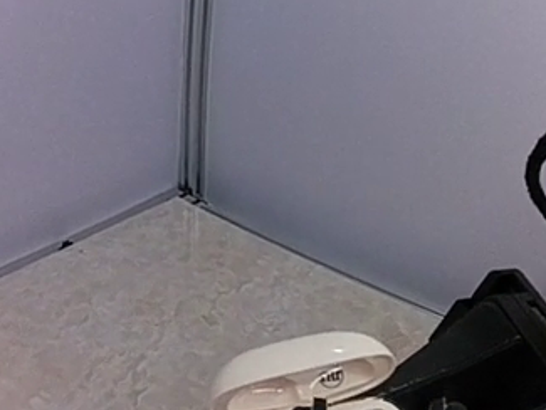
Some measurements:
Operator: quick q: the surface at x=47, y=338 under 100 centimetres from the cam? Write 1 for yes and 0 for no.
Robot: 1
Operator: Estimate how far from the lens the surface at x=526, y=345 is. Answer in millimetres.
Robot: about 184 millimetres
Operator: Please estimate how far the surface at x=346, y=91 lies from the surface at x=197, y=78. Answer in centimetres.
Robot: about 26.0 centimetres
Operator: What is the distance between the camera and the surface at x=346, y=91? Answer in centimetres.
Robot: about 75.3 centimetres
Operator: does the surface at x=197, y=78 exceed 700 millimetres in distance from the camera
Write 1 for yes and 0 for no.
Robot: 1
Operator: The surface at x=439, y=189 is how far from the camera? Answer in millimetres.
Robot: about 718 millimetres
